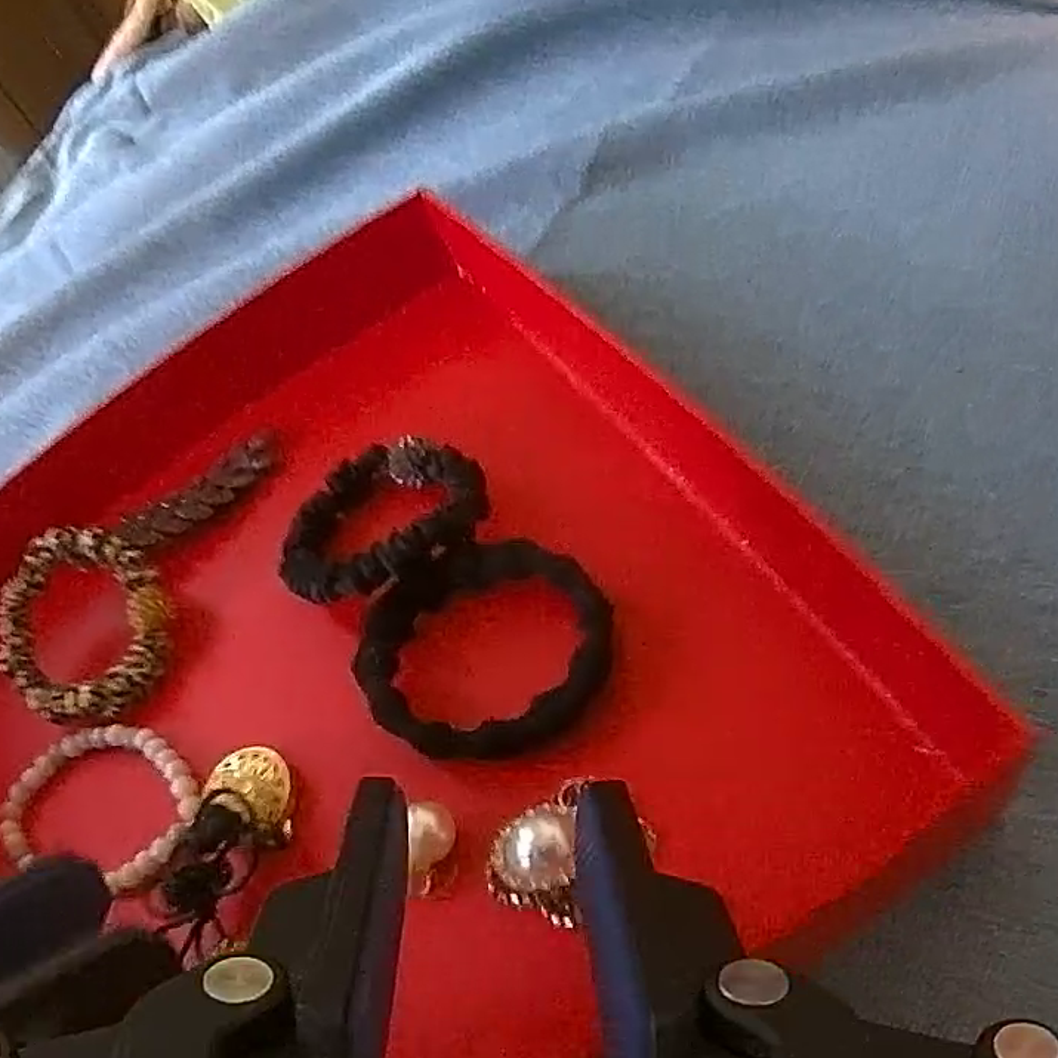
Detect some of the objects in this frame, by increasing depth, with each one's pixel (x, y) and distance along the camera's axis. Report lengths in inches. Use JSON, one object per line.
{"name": "black hair tie", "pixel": [391, 619], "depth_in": 8.1}
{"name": "black hair tie", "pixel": [410, 462], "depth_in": 9.0}

